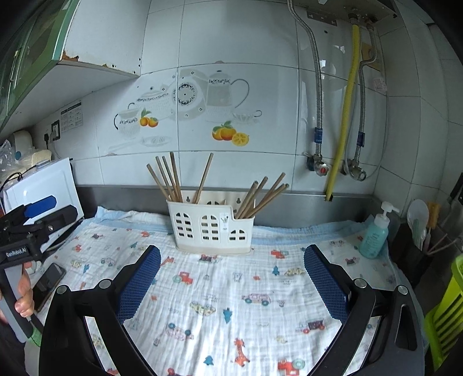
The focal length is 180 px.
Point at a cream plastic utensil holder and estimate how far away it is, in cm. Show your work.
Position in the image: (206, 227)
Edge pixels: (171, 222), (253, 223)
Size in the image = √((253 - 171)² + (223 - 222)²) = 82 px
Actual size ≈ 18.9 cm
Depth = focal length × actual size / size in the image = 180 × 18.9 / 82 = 41.5 cm
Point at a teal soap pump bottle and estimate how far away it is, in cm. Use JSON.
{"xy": [373, 240], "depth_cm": 35.5}
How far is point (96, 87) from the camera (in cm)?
37.0
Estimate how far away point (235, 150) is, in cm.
48.1
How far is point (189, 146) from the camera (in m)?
0.482
